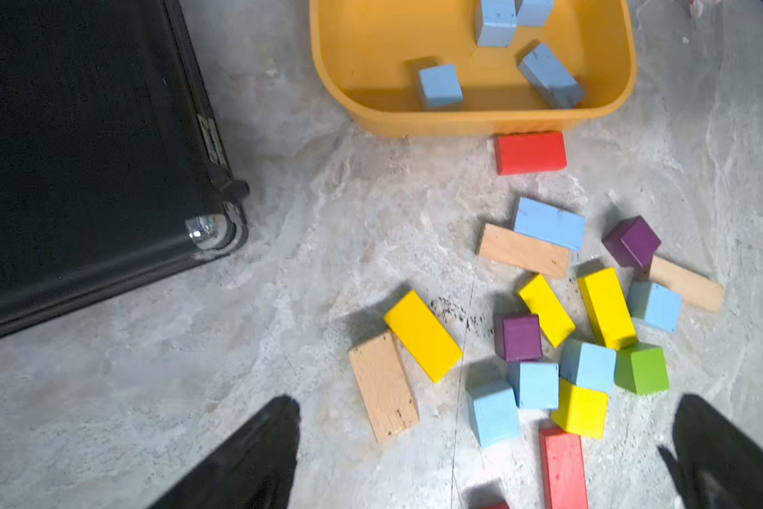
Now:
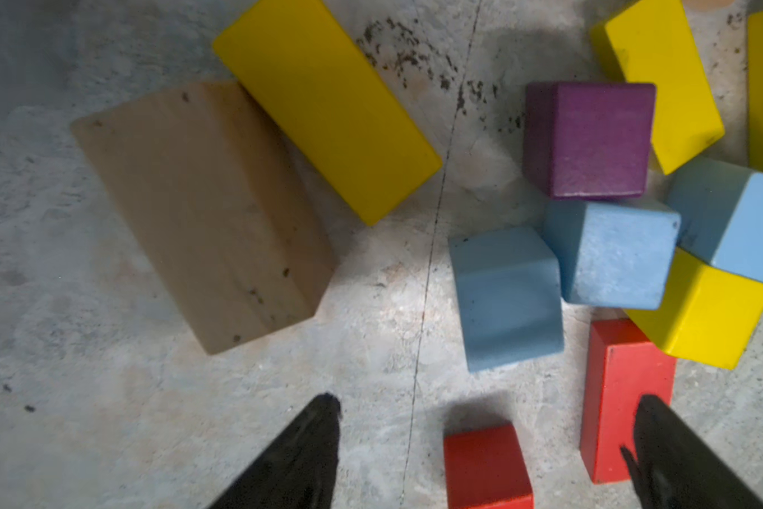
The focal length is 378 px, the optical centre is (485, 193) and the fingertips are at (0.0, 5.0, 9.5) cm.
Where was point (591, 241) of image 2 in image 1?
[524, 378]
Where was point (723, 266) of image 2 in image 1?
[582, 385]
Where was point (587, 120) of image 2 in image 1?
[515, 330]
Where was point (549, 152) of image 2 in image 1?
[503, 343]
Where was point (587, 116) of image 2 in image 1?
[514, 329]
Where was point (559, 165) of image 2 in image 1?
[507, 348]
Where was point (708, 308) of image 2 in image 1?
[581, 406]
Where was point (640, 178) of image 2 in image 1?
[539, 350]
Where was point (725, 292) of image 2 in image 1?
[586, 397]
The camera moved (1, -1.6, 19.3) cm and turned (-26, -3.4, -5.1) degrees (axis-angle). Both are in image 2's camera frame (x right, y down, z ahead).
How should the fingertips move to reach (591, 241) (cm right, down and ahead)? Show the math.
In image 1: (524, 378)
Lens distortion: small
Without the rotation = (524, 378) rotated by (26, 3.4, 5.1) degrees = (534, 198)
Shift in x = 534 − 591 = -57 px
Pixels from centre = 534 − 485 = 49 px
Depth = (focal length × move right − pixels from centre × move ahead) / shift = (378 × 1 − 49 × 19.3) / (-57) = (378 − 945.7) / (-57) = -567.7 / (-57) = 10.0 cm
Right of the camera = (x − centre x) × depth / focal length = (591 − 485) × 10.0 / 378 = 2.8 cm
Down from the camera = (y − centre y) × depth / focal length = (241 − 193) × 10.0 / 378 = 1.3 cm
From the fingertips = (right, down, depth) − fingertips = (2.8, 1.3, 10.0) − (0.0, 5.0, 9.5) = (2.8, -3.7, 0.5) cm
Between the fingers? no
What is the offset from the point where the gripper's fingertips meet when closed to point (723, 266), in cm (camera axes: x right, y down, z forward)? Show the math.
In image 1: (582, 385)
Lens distortion: small
Without the rotation = (582, 385) rotated by (26, 3.4, 5.1) degrees = (585, 208)
Shift in x = 585 − 723 = -138 px
Pixels from centre = 585 − 485 = 100 px
Depth = (focal length × move right − pixels from centre × move ahead) / shift = (378 × 1 − 100 × 19.3) / (-138) = (378 − 1930) / (-138) = -1552 / (-138) = 11.2 cm
Right of the camera ≈ 7.1 cm
Down from the camera ≈ 2.0 cm
From the fingertips = (right, down, depth) − fingertips = (7.1, 2.0, 11.2) − (0.0, 5.0, 9.5) = (7.1, -3.0, 1.7) cm
Between the fingers? no
